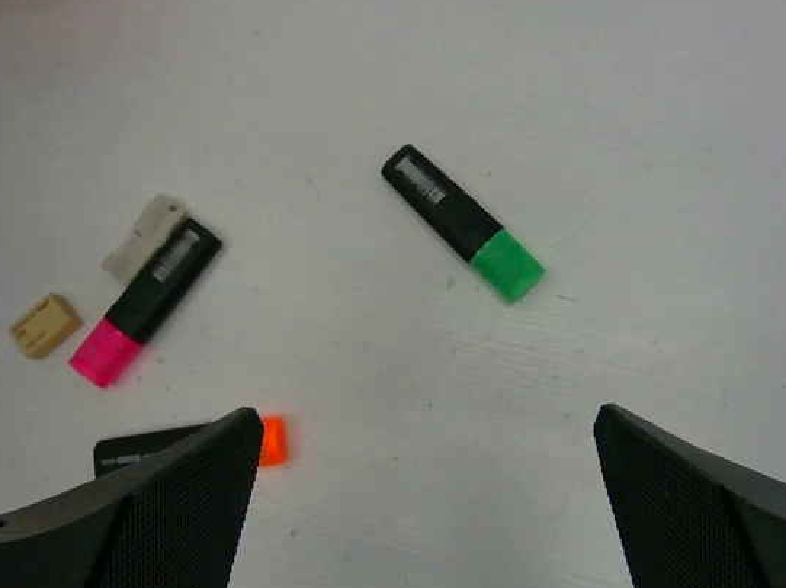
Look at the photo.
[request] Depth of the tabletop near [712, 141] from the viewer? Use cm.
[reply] 31 cm
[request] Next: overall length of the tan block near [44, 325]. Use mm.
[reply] 36 mm
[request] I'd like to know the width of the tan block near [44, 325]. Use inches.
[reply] 1 in
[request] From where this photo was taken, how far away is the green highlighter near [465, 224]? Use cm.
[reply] 30 cm
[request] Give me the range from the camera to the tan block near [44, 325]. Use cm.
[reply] 32 cm
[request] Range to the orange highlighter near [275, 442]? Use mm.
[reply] 298 mm
